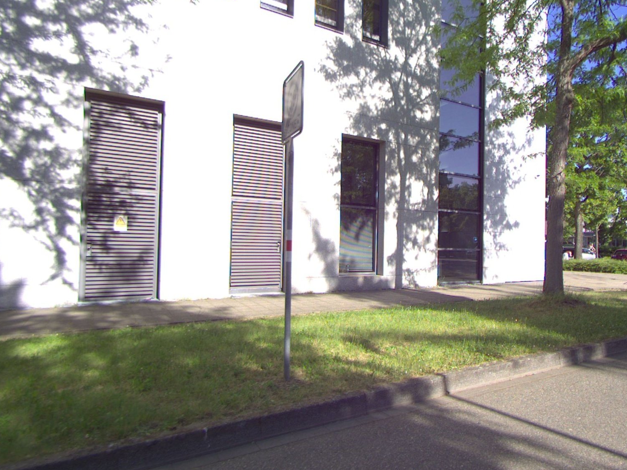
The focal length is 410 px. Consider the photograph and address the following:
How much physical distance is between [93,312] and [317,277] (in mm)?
5169

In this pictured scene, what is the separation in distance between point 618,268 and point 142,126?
69.8 ft

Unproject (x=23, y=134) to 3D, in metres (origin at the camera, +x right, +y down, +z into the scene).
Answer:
(-5.41, -1.82, 8.12)

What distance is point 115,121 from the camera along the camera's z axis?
9098mm

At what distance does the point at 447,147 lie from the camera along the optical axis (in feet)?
51.9

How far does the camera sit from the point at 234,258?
1024cm

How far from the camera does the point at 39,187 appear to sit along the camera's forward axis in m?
8.23

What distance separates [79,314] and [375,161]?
8300 millimetres

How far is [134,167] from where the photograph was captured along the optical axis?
9.25 metres

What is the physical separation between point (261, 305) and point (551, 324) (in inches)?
215

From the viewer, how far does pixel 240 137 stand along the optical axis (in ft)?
33.6

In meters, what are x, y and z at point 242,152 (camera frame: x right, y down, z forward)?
(-1.73, -1.96, 10.32)

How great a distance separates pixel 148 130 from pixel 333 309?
555 centimetres

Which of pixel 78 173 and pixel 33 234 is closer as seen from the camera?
pixel 33 234

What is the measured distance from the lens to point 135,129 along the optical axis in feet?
30.3

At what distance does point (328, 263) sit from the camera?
11.1 meters

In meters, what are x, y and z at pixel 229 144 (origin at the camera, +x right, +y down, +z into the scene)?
(-2.02, -2.10, 10.15)

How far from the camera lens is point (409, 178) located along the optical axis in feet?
40.6

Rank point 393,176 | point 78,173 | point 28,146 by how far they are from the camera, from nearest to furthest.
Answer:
point 28,146, point 78,173, point 393,176

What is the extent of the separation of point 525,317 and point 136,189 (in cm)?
829

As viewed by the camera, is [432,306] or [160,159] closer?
[432,306]

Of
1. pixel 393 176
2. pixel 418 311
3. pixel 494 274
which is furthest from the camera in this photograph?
pixel 494 274
